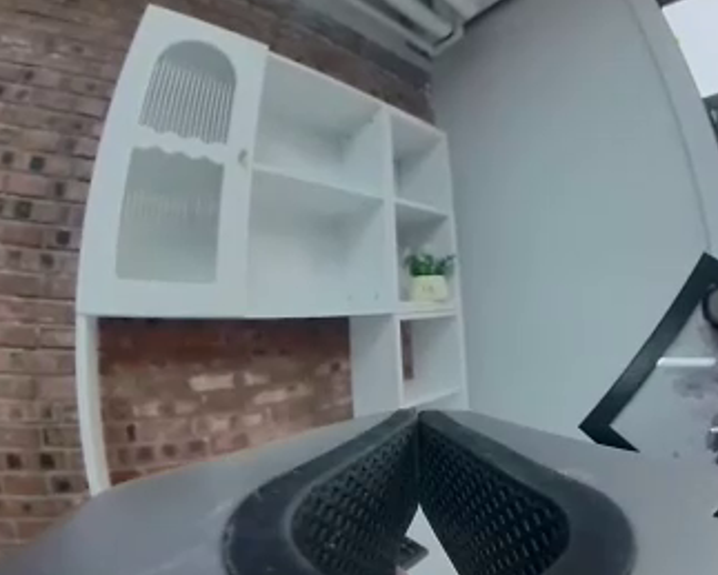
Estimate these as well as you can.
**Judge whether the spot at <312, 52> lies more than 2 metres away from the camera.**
No.

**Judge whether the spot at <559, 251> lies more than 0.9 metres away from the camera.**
Yes.

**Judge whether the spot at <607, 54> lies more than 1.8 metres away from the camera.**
No.

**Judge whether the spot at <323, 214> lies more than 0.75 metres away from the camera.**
Yes.

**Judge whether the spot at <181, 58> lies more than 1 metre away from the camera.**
No.

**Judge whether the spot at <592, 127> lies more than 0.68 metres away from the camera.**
Yes.

